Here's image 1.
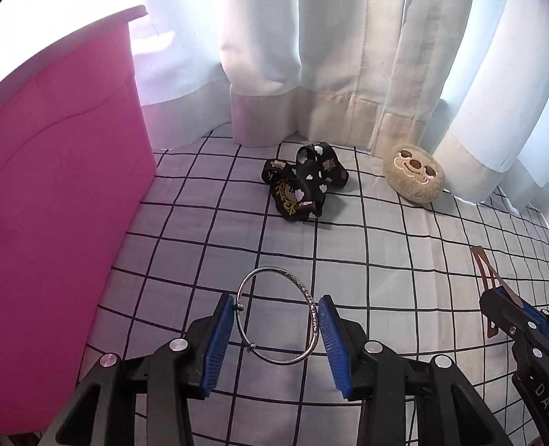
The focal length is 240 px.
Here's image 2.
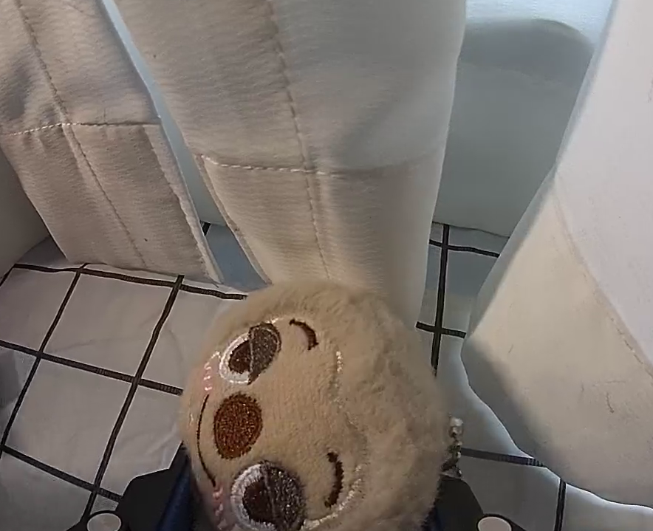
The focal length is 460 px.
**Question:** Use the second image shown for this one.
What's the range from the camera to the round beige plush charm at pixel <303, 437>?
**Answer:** 8 centimetres

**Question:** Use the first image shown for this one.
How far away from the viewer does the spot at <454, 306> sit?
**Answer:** 18 centimetres

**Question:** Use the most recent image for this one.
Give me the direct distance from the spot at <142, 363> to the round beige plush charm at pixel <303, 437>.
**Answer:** 8 centimetres

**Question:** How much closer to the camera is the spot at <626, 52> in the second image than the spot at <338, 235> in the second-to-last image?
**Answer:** 16 centimetres

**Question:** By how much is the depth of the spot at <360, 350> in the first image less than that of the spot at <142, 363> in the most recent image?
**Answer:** 7 centimetres

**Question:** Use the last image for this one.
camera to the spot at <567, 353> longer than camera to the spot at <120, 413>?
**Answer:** nope

